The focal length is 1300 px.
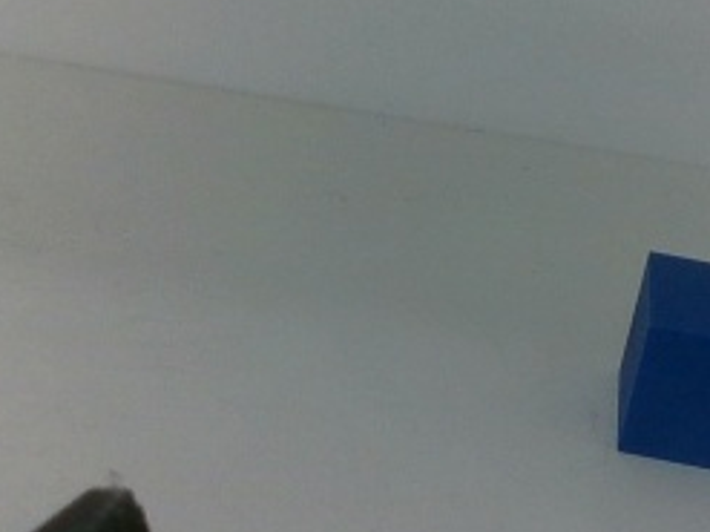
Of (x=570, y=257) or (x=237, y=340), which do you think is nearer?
(x=237, y=340)

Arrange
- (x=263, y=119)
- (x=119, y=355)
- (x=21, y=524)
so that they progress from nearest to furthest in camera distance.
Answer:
(x=21, y=524) → (x=119, y=355) → (x=263, y=119)

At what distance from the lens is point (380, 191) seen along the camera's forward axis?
0.57 meters

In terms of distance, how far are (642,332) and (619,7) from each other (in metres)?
0.25

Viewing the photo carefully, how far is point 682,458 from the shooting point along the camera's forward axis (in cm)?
42.0

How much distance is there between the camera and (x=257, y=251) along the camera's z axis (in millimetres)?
512

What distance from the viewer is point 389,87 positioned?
0.64m

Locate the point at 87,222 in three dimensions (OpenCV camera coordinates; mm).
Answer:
(-102, -17, 512)

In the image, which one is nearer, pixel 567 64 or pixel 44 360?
pixel 44 360

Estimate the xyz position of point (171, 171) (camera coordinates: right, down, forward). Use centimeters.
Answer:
(-7.7, -4.0, 55.8)

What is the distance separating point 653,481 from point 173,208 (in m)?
0.23

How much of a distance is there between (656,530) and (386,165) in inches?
9.61

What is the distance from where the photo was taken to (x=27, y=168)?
543mm

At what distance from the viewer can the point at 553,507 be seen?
0.40 meters

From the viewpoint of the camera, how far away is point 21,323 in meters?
0.45

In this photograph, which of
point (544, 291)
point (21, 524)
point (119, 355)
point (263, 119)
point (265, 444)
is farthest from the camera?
point (263, 119)

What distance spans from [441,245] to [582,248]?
64mm

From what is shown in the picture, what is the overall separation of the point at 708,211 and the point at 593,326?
13.4cm

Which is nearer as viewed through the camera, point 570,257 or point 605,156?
point 570,257

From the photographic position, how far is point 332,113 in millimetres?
632

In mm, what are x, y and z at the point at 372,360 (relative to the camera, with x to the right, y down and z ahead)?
(6, 33, 458)

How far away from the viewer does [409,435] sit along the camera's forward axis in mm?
424

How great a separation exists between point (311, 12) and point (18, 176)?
0.17 m
